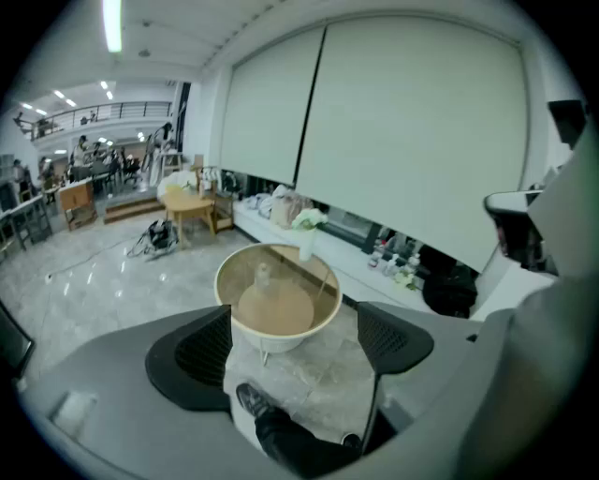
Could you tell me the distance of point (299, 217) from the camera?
2.204 feet

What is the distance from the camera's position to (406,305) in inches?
30.62

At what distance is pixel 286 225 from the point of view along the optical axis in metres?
1.25

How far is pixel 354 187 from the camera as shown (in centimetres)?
102.2

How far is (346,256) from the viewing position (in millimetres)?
1073

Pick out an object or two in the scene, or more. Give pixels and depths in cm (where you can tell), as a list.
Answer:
- vase (307, 242): 73.7 cm
- shoe (254, 400)
- container (265, 275): 58.3 cm

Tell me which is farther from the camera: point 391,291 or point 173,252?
point 173,252

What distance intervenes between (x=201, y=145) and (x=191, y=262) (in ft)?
7.56

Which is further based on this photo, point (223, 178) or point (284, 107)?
point (223, 178)

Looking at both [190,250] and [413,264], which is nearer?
[413,264]

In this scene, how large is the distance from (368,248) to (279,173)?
1.15 metres

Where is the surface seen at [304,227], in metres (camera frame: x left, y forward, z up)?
(-0.026, 0.700, 0.048)

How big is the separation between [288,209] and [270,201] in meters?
0.29

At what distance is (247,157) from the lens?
1672 millimetres

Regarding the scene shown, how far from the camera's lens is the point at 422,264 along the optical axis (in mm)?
944

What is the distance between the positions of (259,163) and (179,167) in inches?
98.08

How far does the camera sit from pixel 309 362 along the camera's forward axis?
2.229 ft

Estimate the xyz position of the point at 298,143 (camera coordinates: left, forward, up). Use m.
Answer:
(0.012, 1.197, 0.877)
